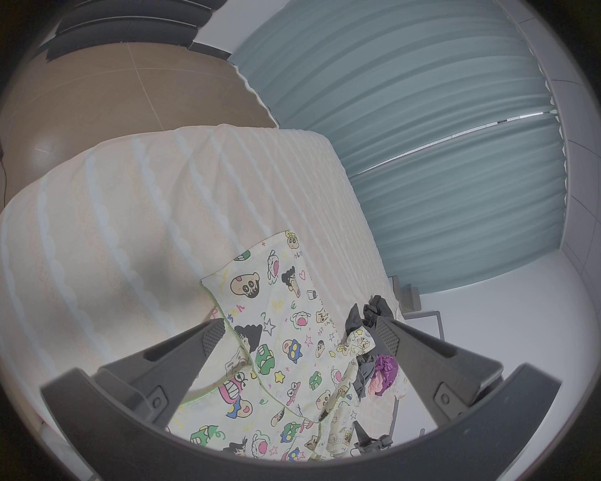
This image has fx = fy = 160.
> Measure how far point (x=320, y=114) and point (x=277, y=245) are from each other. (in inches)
53 inches
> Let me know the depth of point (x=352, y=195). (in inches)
40 inches
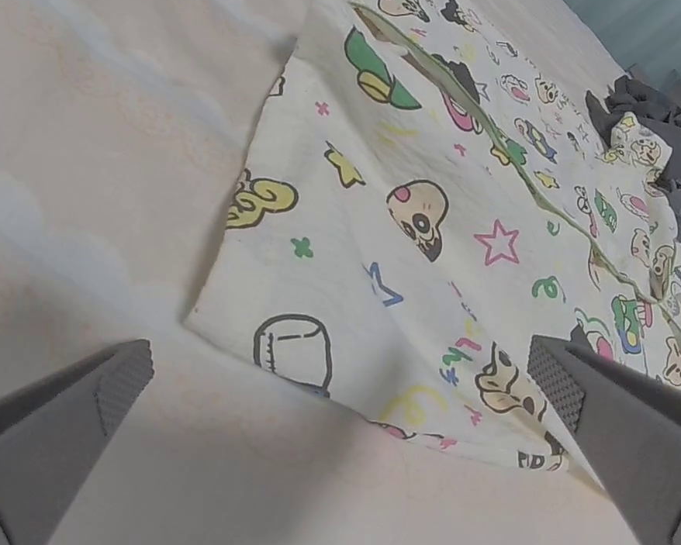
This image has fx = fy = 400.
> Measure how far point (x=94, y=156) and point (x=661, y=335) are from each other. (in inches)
18 inches
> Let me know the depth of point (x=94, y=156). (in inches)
4 inches
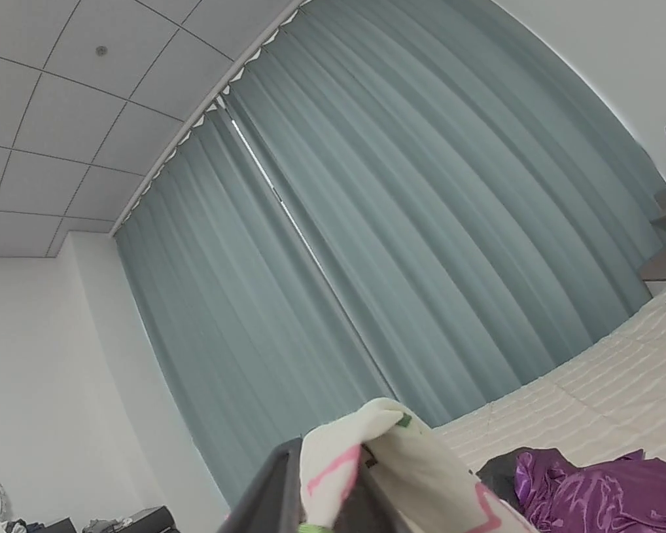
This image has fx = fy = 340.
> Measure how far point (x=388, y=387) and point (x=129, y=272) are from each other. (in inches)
96 inches
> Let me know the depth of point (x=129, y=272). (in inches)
108 inches
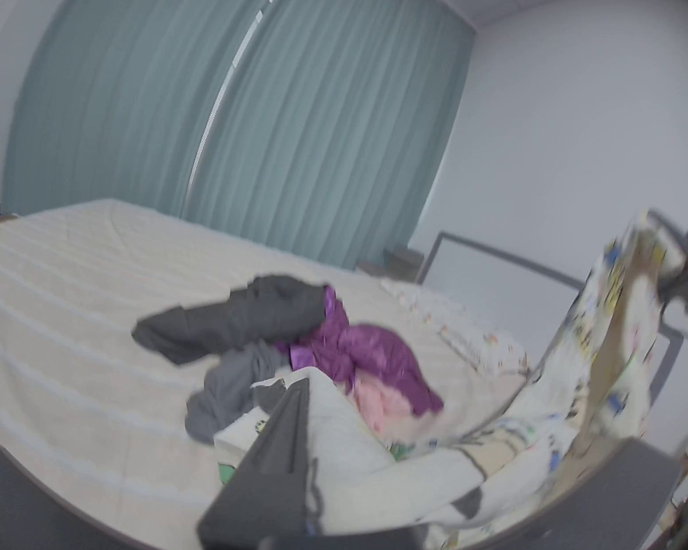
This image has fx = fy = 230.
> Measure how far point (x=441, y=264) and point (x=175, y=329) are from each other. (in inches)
59 inches
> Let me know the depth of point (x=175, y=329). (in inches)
11 inches
